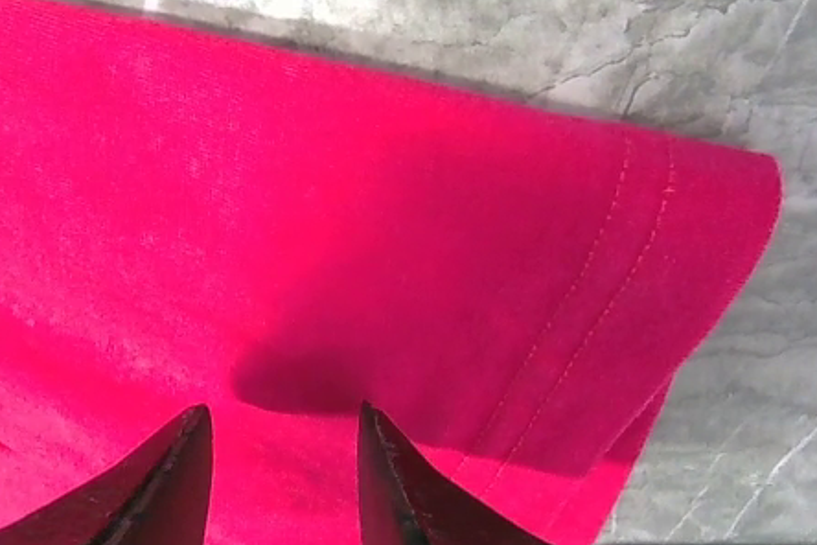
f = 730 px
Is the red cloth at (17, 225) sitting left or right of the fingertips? left
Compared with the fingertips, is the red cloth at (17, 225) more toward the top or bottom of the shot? top
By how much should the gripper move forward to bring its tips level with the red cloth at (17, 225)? around 17 millimeters
